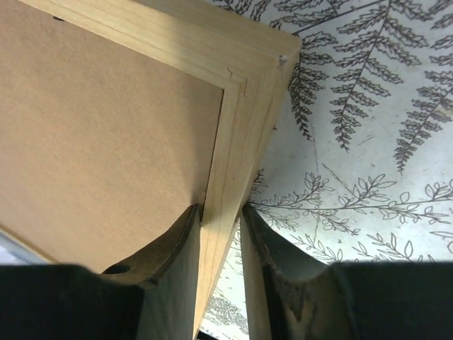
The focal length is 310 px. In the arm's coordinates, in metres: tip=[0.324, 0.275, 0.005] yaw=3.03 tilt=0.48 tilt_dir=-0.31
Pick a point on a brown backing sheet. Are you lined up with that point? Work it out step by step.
Brown backing sheet: pixel (68, 127)
Spot straight below the gripper: (220, 211)
Offset right in the image ~ -0.087 m
Offset up in the image ~ 0.024 m
Image right, in the arm's axes = (cos(yaw), sin(yaw)) = (cos(3.03), sin(3.03)) = (-0.994, 0.111)
Image up, in the arm's axes = (-sin(yaw), cos(yaw)) = (-0.111, -0.994)
Move = offset right * image right + offset up * image up = -0.087 * (-0.994, 0.111) + 0.024 * (-0.111, -0.994) = (0.084, -0.034) m
New position = tip + move = (0.324, 0.275) + (0.084, -0.034) = (0.408, 0.241) m
Distance to move = sqrt(0.084**2 + (-0.034)**2) = 0.091 m
Lined up (within 0.02 m)? 0.091 >= 0.02, so no
